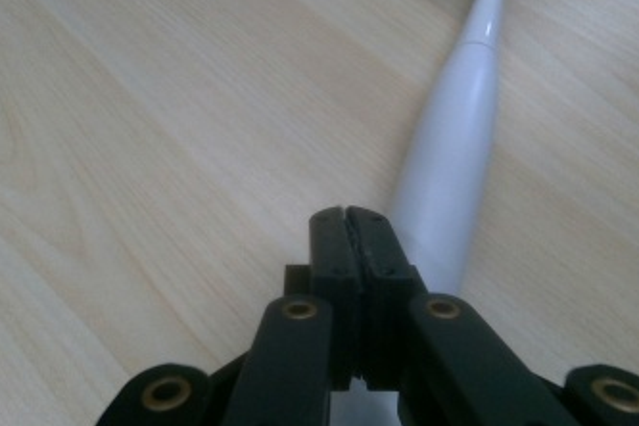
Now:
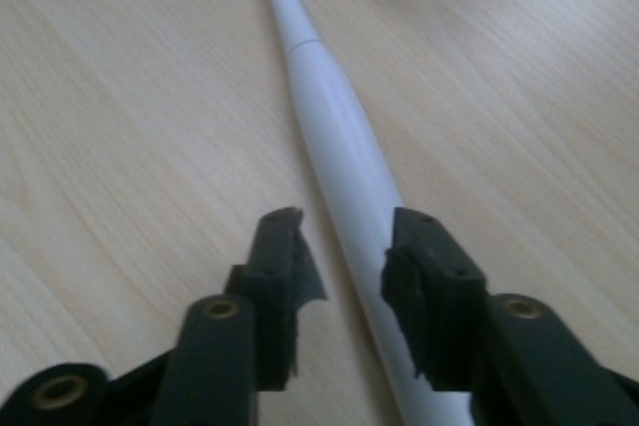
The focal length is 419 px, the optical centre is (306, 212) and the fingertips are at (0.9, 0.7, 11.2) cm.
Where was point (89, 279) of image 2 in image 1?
[152, 338]
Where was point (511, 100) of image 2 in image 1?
[615, 98]
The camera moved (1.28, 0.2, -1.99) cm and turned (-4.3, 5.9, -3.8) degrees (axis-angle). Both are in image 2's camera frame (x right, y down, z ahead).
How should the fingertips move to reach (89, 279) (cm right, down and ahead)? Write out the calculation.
Match in image 1: (152, 338)
Lens distortion: small
With the camera's turn undone = (152, 338) rotated by (4.3, -5.9, 3.8) degrees = (97, 297)
Parallax in y = 297 - 279 = 18 px
Pixels from centre = 297 - 212 = 85 px
Depth = (focal length · move down - pixels from centre · move ahead) / parallax = (419 · 0.2 - 85 · (-1.99)) / 18 = (83.8 - (-169.15)) / 18 = 252.95 / 18 = 14.1 cm
Right of the camera = (x - centre x) · depth / focal length = (89 - 306) · 14.1 / 419 = -7.3 cm
Down from the camera = (y - centre y) · depth / focal length = (279 - 212) · 14.1 / 419 = 2.3 cm
Offset = (right, down, depth) - fingertips = (-7.3, 2.3, 14.1) - (0.9, 0.7, 11.2) = (-8.2, 1.6, 2.9) cm
Would closing now pinch that exact spot? no
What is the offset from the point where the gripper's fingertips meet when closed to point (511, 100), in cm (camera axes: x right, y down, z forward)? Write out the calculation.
Match in image 1: (615, 98)
Lens distortion: small
With the camera's turn undone = (615, 98) rotated by (4.3, -5.9, 3.8) degrees = (566, 91)
Parallax in x = 566 - 511 = 55 px
Pixels from centre = 566 - 306 = 260 px
Depth = (focal length · move right - pixels from centre · move ahead) / parallax = (419 · 1.28 - 260 · (-1.99)) / 55 = (536.32 - (-517.4)) / 55 = 1053.72 / 55 = 19.2 cm
Right of the camera = (x - centre x) · depth / focal length = (511 - 306) · 19.2 / 419 = 9.4 cm
Down from the camera = (y - centre y) · depth / focal length = (100 - 212) · 19.2 / 419 = -5.1 cm
Offset = (right, down, depth) - fingertips = (9.4, -5.1, 19.2) - (0.9, 0.7, 11.2) = (8.5, -5.8, 8.0) cm
Would closing now pinch that exact spot? no
